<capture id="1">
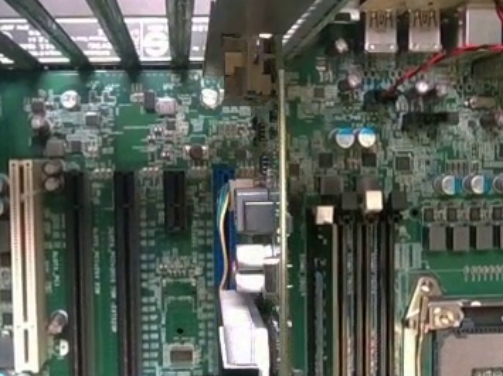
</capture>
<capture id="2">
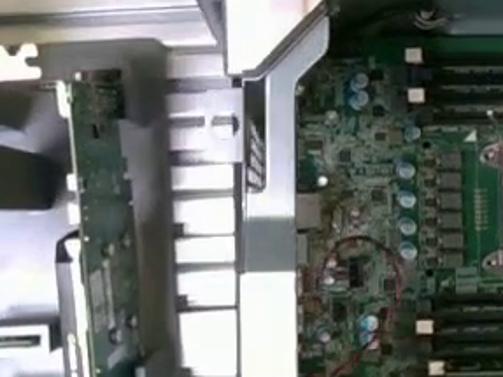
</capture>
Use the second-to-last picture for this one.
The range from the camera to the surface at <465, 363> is 25.1 cm.
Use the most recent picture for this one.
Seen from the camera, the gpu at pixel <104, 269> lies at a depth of 31.7 cm.
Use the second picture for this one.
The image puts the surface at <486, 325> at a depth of 34.7 cm.
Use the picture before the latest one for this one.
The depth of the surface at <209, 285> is 23.9 cm.
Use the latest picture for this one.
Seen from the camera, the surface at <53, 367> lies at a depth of 37.2 cm.
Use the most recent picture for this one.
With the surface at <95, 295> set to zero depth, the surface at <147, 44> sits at 7.7 cm.
